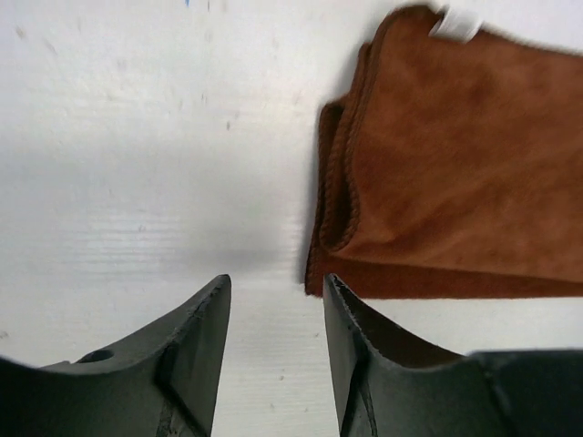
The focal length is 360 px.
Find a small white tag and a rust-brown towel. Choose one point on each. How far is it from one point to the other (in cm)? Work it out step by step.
Small white tag: at (460, 25), depth ≈ 19.0 cm
Rust-brown towel: at (450, 184), depth ≈ 21.6 cm
Offset across the image ≈ 8.4 cm
Depth offset = 21.6 − 19.0 = 2.6 cm
Total distance = √(offset across the image² + depth offset²) = √(8.4² + 2.6²) = 8.8 cm
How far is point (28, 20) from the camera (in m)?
0.163
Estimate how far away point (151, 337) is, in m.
0.084
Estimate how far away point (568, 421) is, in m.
0.030
